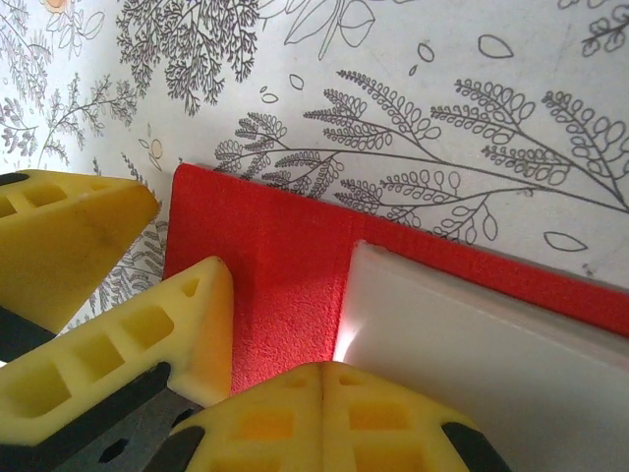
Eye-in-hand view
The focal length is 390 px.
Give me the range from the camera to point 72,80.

182 millimeters

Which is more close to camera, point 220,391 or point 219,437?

point 219,437

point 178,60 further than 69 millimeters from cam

yes

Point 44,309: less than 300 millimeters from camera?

yes

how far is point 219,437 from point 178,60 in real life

117 millimeters

